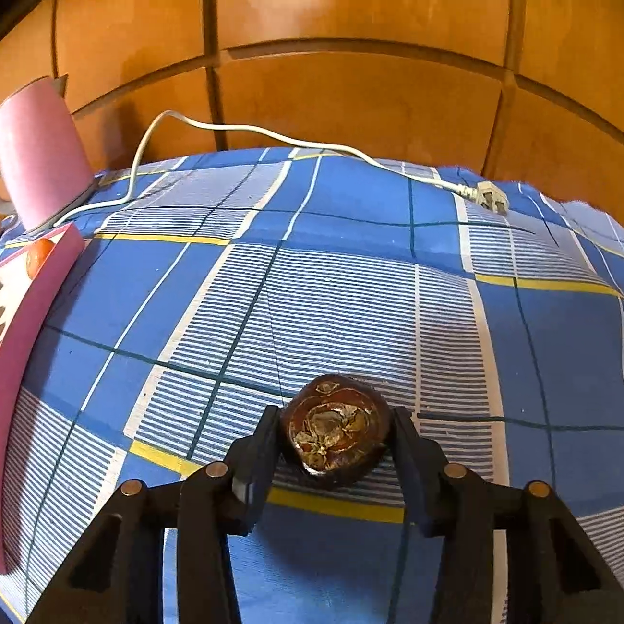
the dark brown fruit @ (x=334, y=430) real width:
4 centimetres.
the dark brown fruit @ (x=334, y=430) depth value:
10 centimetres.
the tabletop @ (x=342, y=297)–the dark brown fruit @ (x=334, y=430) distance:
9 centimetres.
